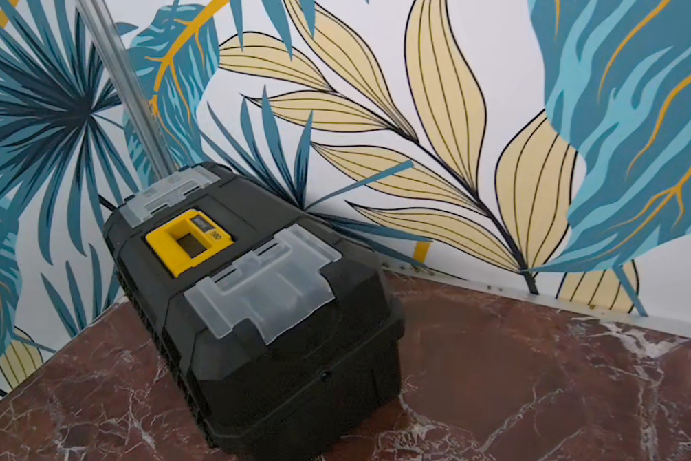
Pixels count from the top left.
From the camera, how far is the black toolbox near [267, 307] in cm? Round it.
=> 38cm
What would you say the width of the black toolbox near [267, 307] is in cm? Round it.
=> 22cm
